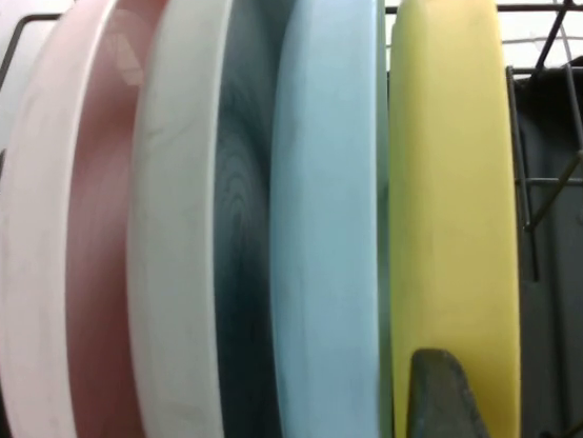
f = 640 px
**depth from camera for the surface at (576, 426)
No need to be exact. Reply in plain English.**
The image puts the surface at (576, 426) at a depth of 26 cm.

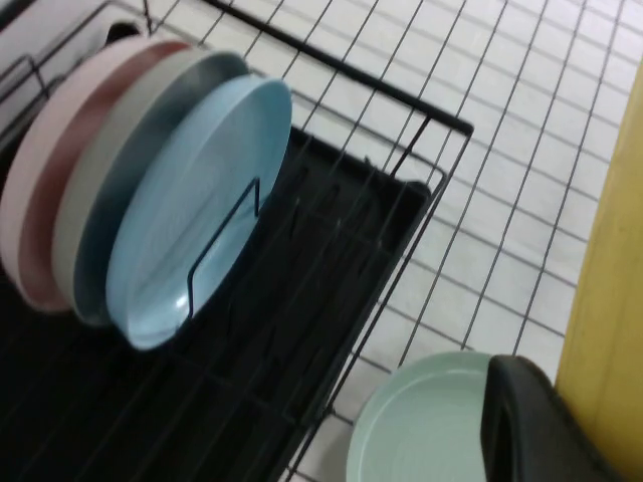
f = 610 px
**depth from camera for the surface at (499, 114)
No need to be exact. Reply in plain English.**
The image puts the surface at (499, 114) at a depth of 58 cm.

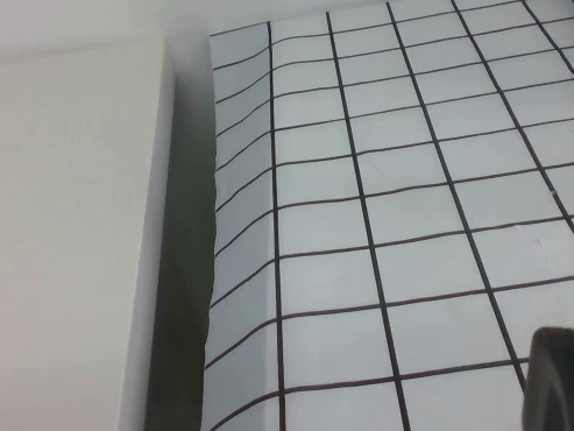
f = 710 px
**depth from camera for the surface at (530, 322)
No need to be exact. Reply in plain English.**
The image puts the surface at (530, 322) at a depth of 38 cm.

